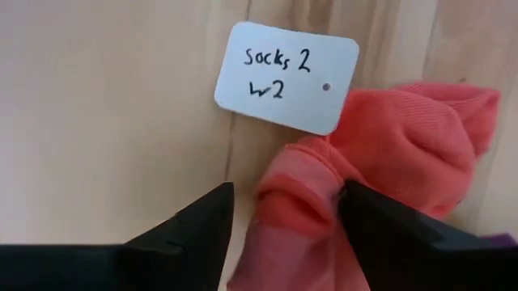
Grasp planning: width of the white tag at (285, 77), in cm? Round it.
5 cm or so.
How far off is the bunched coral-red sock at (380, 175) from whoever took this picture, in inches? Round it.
Roughly 4 in from the viewpoint.
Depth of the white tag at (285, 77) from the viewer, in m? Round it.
The white tag at (285, 77) sits about 0.10 m away.
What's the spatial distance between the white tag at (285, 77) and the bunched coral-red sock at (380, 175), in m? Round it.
Roughly 0.05 m in a straight line.
